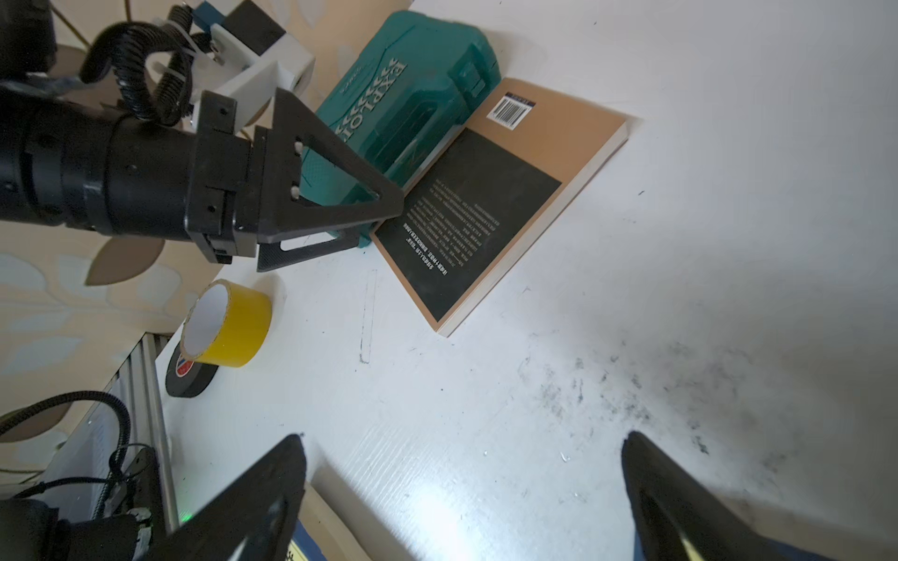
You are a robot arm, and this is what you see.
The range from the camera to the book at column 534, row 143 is 0.27 m.
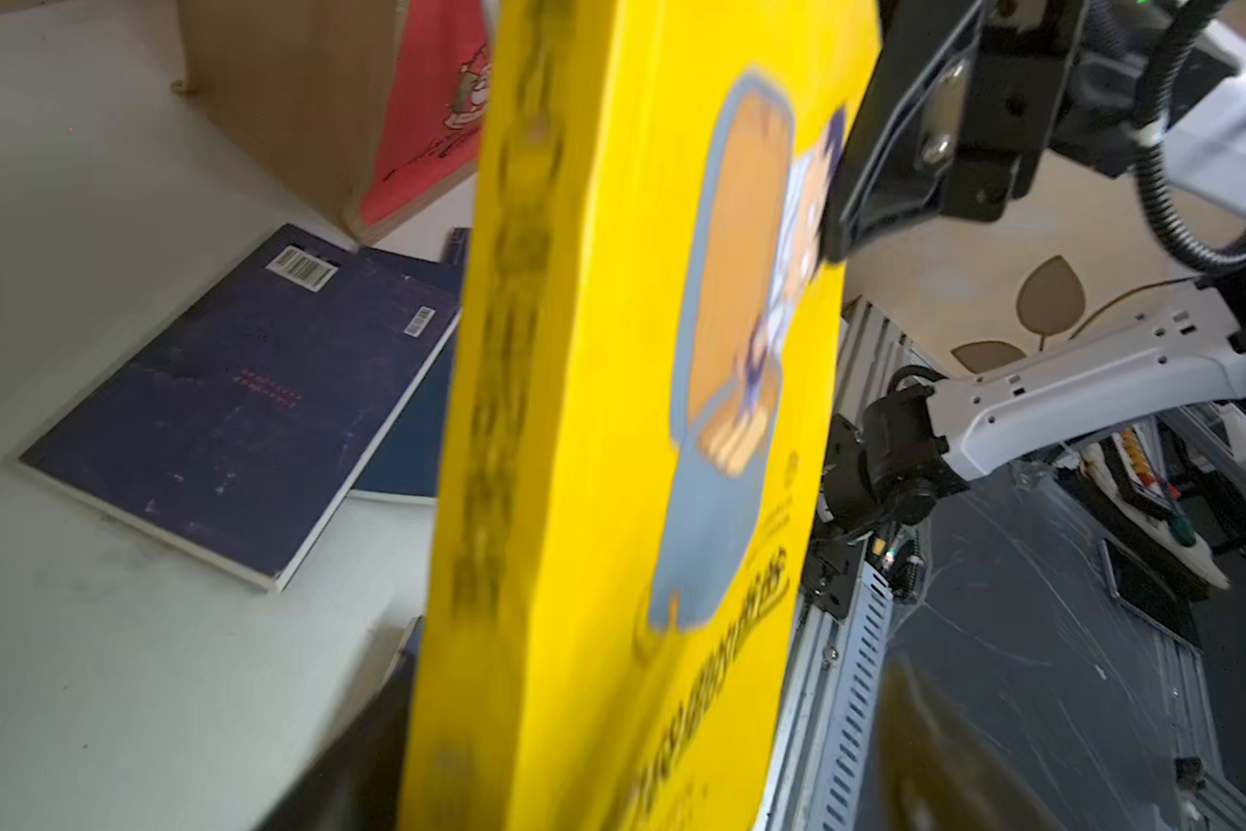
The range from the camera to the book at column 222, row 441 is 0.37 m.
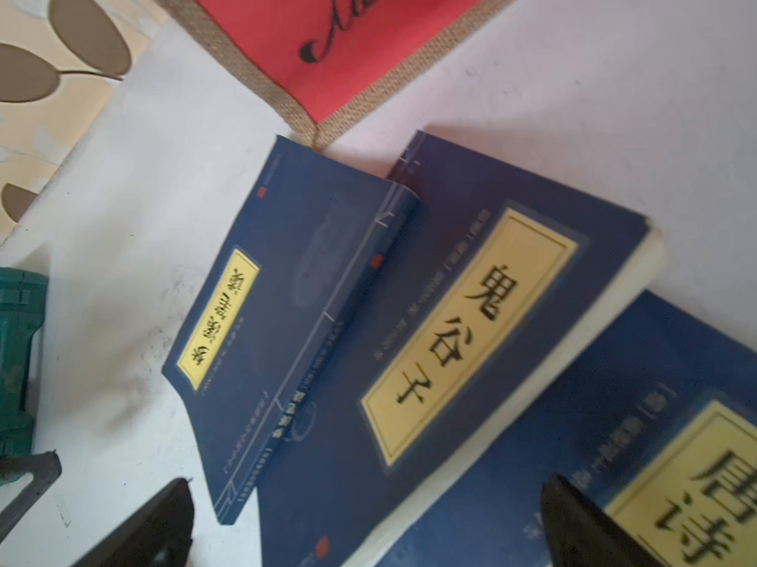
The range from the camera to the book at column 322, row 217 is 0.20 m.
